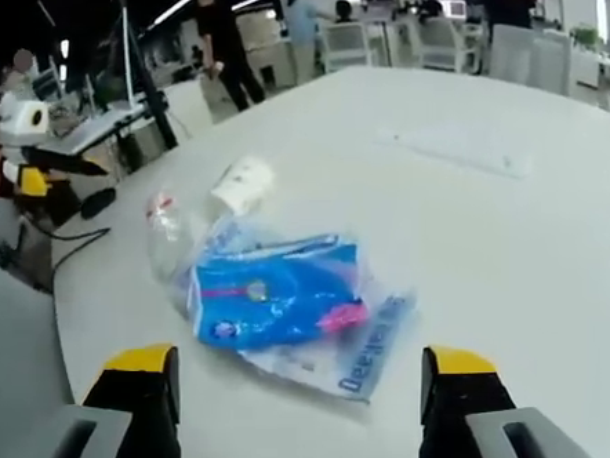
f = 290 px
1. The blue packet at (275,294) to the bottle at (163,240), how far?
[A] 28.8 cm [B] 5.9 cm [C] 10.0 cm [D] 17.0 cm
[D]
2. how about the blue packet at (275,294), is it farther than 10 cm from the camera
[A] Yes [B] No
[A]
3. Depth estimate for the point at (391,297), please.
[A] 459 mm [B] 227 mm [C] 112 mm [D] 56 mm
[B]
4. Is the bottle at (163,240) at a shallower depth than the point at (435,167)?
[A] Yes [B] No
[A]
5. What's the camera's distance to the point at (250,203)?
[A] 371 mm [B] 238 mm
[A]
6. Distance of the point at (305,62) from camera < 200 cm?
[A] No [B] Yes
[A]
